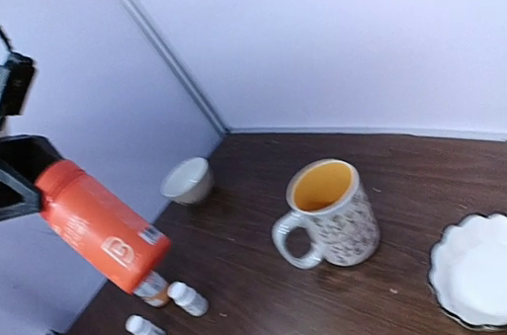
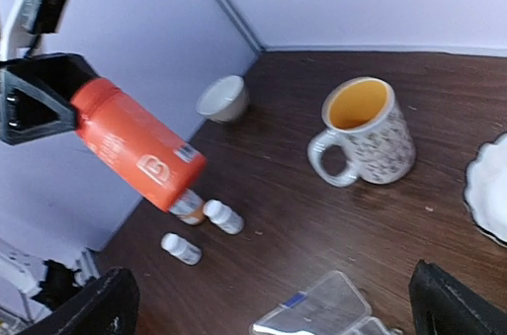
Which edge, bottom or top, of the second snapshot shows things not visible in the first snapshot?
Bottom
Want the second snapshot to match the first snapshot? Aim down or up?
Up
